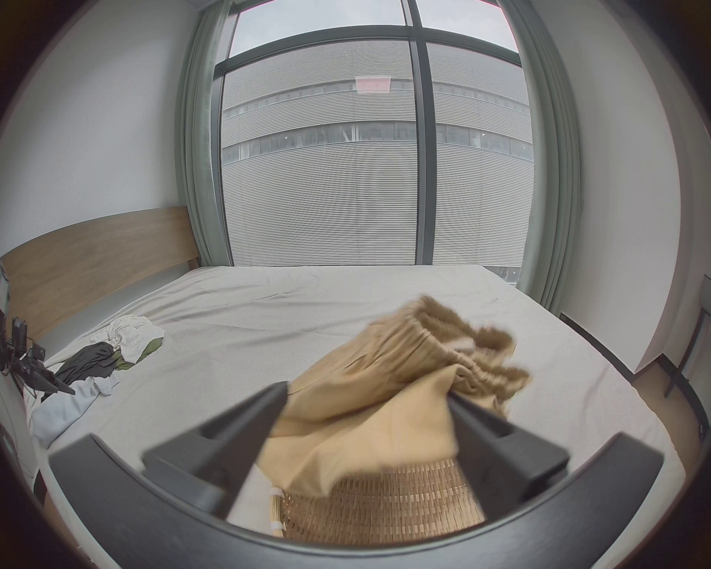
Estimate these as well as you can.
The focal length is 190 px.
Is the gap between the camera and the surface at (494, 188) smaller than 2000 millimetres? Yes
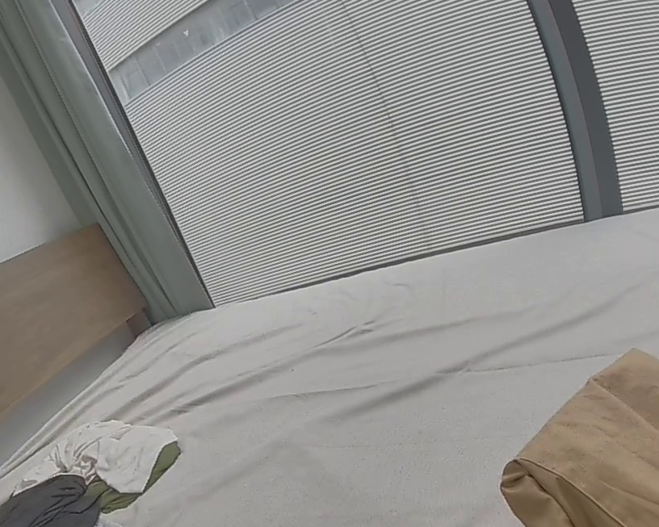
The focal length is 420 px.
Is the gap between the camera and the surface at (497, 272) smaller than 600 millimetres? No
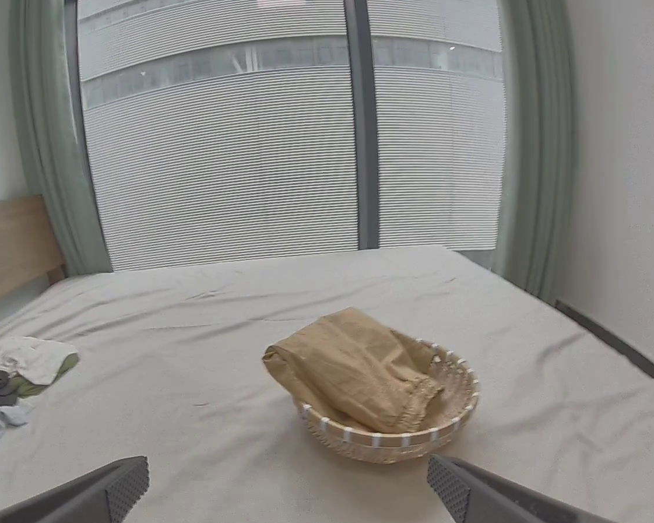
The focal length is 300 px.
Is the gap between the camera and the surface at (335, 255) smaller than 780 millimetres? No
